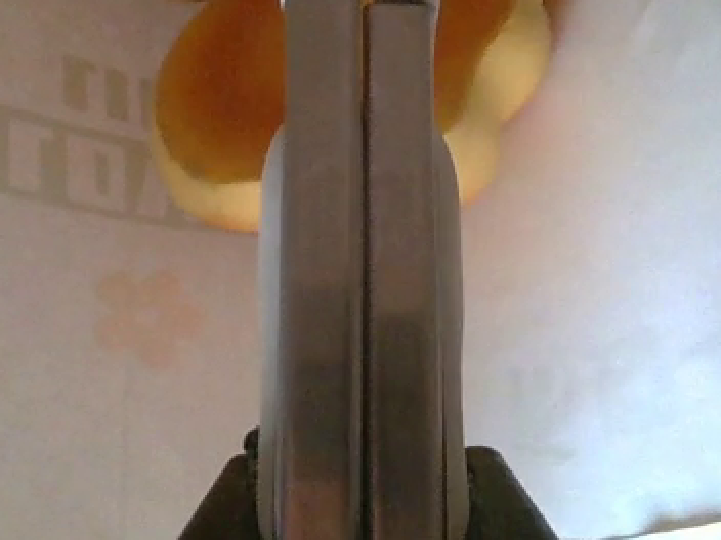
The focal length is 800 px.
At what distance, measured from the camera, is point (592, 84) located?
20.6 cm

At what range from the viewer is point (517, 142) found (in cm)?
23.0

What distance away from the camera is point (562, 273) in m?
0.232

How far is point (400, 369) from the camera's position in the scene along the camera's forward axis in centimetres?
8.0

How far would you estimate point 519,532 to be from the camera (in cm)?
7.2

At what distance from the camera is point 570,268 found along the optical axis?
0.228 m

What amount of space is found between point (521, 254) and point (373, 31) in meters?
0.164

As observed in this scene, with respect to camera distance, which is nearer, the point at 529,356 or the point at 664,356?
the point at 664,356

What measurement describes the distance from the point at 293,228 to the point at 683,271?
0.150 m

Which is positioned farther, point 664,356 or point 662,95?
point 664,356

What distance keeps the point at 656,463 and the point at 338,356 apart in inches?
6.90

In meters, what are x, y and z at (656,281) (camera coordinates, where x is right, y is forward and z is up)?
(0.077, 0.209, -0.003)

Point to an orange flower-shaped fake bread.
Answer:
(498, 31)

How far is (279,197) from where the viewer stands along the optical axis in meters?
0.082

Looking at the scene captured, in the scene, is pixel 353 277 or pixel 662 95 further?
pixel 662 95

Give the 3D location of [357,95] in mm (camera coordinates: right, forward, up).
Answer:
(0, 83, 18)

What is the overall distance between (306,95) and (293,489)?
0.130 ft

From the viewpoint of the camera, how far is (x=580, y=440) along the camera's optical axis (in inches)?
9.64
